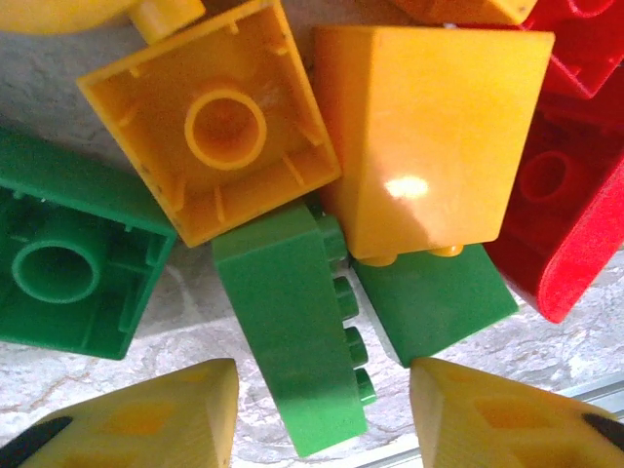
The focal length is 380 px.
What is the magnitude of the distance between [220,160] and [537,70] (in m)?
0.055

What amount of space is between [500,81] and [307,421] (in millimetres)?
81

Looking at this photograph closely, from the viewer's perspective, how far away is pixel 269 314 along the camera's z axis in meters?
0.071

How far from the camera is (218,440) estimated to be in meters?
0.079

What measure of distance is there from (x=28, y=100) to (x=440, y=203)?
0.080 metres

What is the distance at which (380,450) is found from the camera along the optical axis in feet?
0.541

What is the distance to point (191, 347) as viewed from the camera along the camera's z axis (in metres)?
0.110

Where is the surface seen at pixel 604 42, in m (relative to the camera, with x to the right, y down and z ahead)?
(0.057, -0.038, 0.075)

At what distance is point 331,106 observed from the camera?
7.1cm

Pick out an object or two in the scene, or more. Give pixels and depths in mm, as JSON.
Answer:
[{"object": "orange brick", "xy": [430, 136], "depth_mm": 63}, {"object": "red brick", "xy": [565, 215], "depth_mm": 86}, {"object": "yellow hollow brick", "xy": [210, 127], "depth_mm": 71}, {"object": "green hollow brick", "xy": [68, 264], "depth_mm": 73}]

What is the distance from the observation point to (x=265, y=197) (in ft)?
0.234

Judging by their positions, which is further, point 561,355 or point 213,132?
point 561,355

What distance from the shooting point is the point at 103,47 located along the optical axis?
0.071m

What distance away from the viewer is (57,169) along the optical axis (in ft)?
0.221

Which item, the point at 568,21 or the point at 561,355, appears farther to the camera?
the point at 561,355

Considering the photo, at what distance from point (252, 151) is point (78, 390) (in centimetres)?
9.0

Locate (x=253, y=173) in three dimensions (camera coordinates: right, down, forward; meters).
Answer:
(-0.013, -0.012, 0.077)

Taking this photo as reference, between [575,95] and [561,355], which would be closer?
[575,95]
